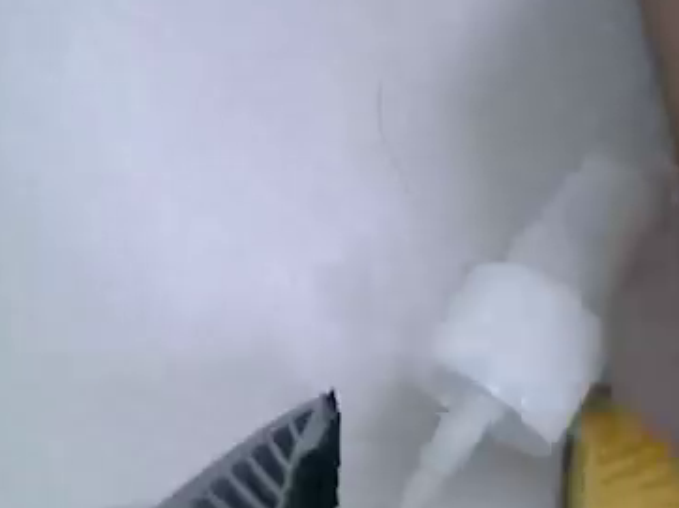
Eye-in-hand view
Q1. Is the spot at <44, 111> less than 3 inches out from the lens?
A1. No.

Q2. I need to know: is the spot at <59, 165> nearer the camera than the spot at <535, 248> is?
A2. No.

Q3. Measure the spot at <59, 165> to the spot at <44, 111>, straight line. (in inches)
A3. About 0.4 inches.

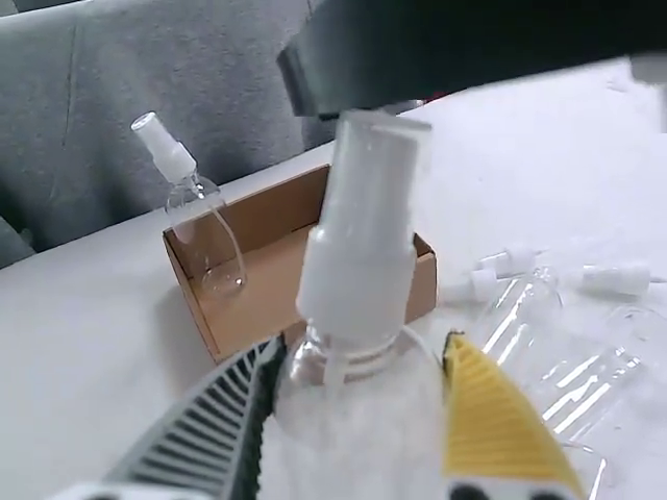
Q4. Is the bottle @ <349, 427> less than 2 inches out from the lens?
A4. No.

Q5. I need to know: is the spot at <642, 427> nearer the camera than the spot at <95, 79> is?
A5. Yes.

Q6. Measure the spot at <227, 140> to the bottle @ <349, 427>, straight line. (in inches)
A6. About 17.0 inches.

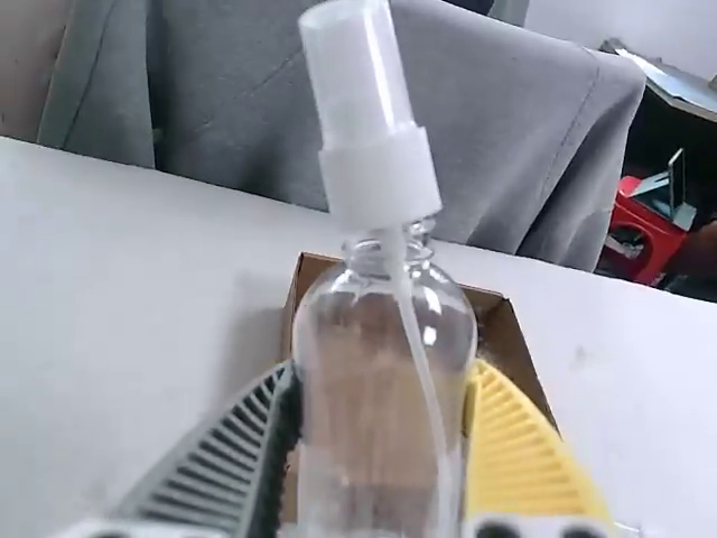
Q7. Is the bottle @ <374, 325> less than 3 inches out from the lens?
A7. No.

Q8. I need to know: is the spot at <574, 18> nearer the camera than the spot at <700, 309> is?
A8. No.

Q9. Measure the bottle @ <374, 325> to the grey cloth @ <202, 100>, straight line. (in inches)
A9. About 15.0 inches.

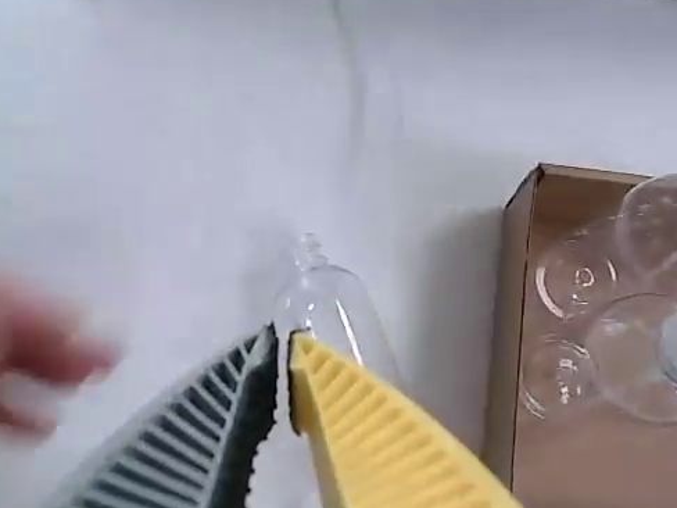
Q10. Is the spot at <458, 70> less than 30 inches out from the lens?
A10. Yes.

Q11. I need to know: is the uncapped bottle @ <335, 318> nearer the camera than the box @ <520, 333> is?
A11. No.

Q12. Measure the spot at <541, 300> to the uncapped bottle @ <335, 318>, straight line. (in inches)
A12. About 3.8 inches.

